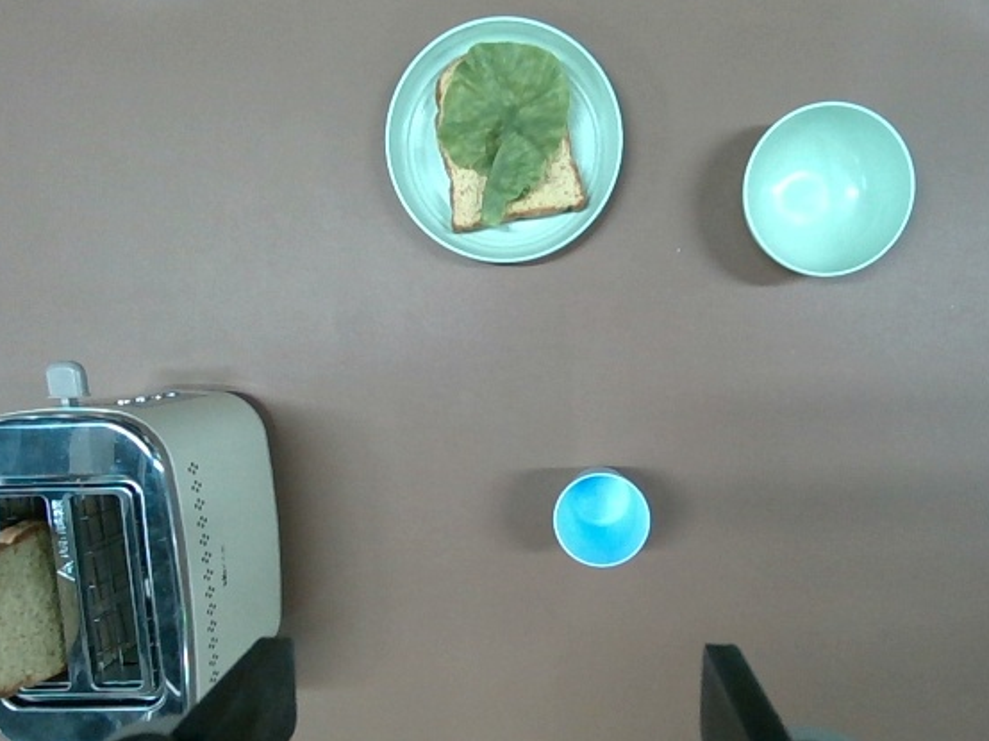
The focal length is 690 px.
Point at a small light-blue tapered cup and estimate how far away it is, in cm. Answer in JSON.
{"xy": [602, 520], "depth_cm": 62.1}
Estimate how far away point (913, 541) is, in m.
0.635
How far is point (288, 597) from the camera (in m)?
0.655
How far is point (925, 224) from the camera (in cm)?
60.0
